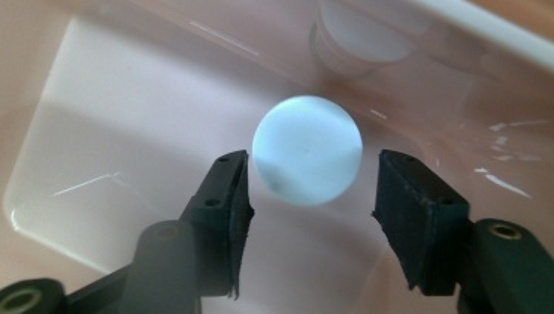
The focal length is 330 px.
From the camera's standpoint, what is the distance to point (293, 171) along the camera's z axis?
11.8 cm

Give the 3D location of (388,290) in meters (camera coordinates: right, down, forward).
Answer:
(0.063, 0.076, 0.181)

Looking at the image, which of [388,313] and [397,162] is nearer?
[397,162]

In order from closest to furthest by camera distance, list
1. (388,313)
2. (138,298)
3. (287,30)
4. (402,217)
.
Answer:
(138,298) < (402,217) < (287,30) < (388,313)

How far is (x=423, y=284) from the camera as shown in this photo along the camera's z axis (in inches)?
2.97

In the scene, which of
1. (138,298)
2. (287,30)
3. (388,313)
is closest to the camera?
(138,298)

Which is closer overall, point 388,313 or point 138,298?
point 138,298

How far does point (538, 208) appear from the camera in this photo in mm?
171

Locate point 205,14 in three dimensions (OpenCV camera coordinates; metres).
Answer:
(-0.036, -0.072, 0.164)

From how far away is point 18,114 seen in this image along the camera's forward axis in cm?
17.4

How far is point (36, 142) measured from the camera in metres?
0.181

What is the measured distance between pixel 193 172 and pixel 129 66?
6.5 centimetres

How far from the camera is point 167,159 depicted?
0.178m

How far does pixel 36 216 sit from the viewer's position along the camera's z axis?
0.612 feet

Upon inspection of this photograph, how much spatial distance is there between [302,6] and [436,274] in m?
0.131

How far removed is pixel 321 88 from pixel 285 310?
12.6 cm

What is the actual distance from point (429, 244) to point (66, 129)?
187 millimetres

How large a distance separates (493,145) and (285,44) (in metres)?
0.122

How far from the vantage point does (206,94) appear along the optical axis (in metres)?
0.172

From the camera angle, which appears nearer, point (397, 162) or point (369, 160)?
point (397, 162)

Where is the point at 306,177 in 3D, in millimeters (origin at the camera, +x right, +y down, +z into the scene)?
(11, 7, 119)

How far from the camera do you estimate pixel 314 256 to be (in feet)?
0.594

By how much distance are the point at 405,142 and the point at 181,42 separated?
12.8cm
